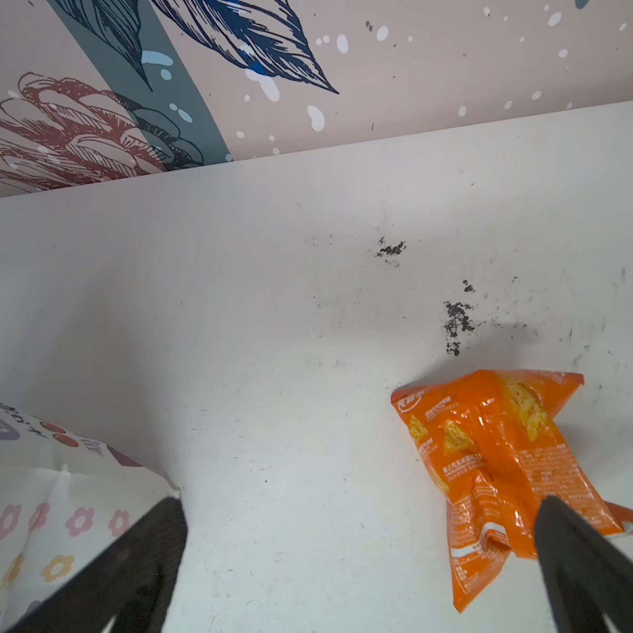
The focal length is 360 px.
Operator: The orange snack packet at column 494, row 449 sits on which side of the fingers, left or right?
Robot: right
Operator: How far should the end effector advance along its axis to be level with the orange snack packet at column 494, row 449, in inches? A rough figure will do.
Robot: 4
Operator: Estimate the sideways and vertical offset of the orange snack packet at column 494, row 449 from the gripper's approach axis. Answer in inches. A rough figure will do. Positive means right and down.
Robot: 3, 3
